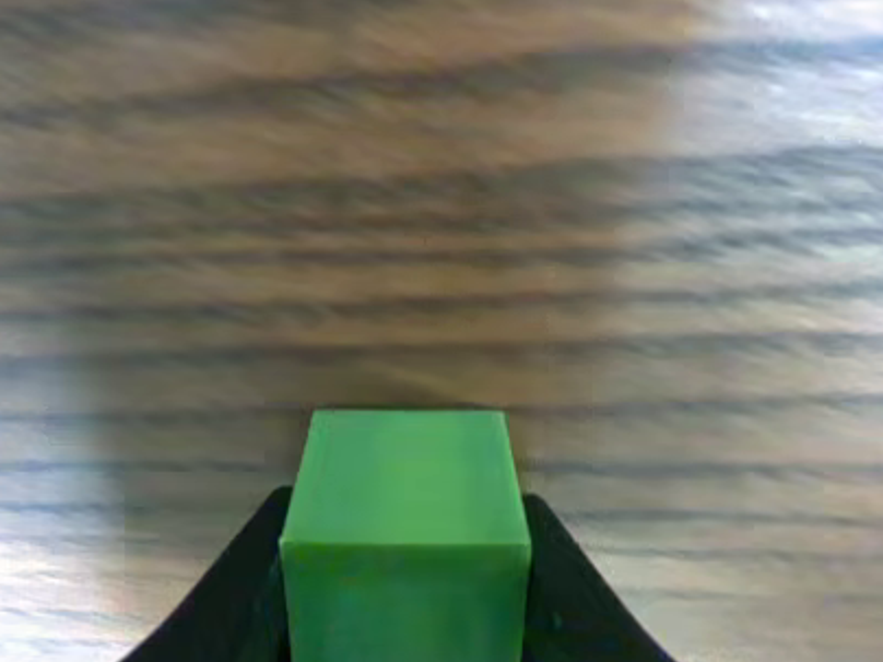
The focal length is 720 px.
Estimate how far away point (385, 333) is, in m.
0.093
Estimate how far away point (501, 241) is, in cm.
8.7
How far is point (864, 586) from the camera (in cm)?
10.5
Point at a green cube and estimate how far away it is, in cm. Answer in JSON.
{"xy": [407, 538], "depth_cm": 7.4}
